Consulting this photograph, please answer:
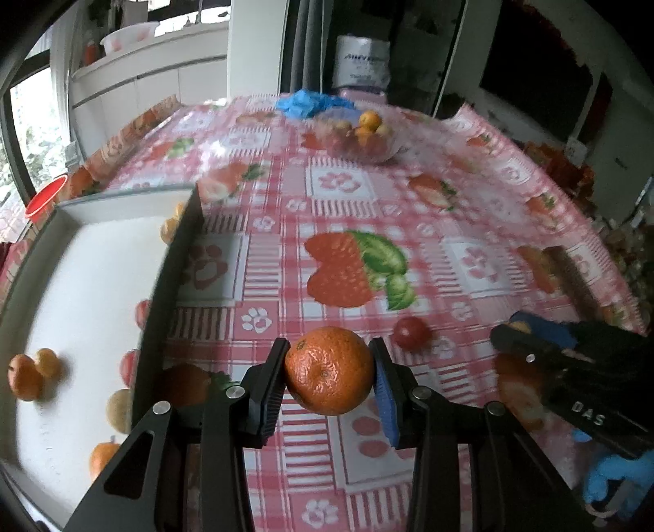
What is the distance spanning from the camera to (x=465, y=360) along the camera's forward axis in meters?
0.162

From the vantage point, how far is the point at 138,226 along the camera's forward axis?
19.5cm

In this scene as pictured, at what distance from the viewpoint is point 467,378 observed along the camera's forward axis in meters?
0.153

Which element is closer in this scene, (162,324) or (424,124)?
(162,324)

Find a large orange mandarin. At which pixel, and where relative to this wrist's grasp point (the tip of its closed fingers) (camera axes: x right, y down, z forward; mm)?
[329,370], offset (0, 1, -36)

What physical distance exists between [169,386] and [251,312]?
0.077 m

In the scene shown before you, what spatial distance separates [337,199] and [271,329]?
0.156 meters

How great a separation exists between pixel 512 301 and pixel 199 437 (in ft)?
0.870

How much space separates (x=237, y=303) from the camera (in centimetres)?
16.7

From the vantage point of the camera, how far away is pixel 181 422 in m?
0.063

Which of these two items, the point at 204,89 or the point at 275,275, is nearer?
the point at 275,275

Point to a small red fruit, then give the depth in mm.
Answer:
(411, 332), 149 mm

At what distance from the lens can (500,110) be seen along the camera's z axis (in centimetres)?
158.2

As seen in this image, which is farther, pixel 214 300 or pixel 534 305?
pixel 534 305

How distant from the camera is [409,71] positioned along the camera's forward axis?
125.1 cm

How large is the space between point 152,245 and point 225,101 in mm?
514

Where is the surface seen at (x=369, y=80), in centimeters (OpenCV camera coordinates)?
(21.3, -107.6, 104.1)

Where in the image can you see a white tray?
(94, 287)

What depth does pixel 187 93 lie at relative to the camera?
0.946m

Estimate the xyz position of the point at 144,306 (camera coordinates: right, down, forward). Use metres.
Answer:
(-0.121, 0.017, 0.133)
